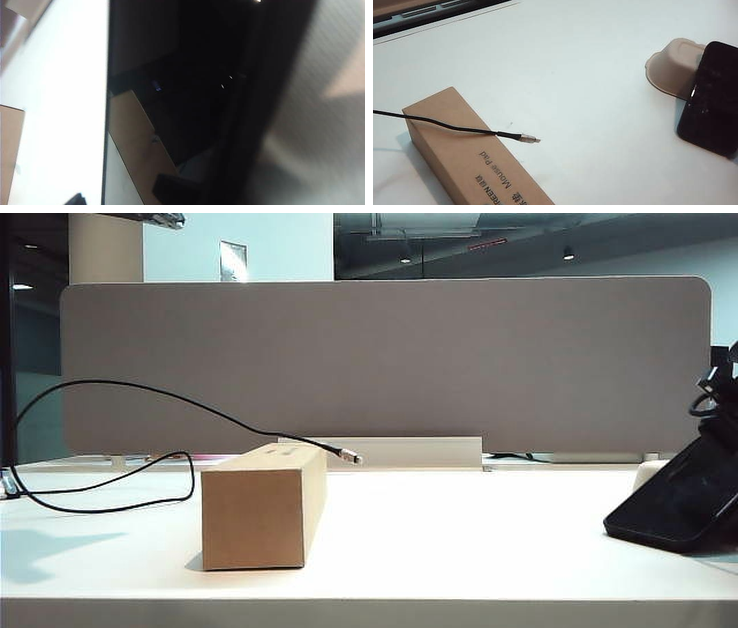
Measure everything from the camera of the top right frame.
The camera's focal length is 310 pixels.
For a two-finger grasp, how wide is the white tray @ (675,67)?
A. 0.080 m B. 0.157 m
A
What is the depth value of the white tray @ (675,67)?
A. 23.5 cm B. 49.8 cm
B
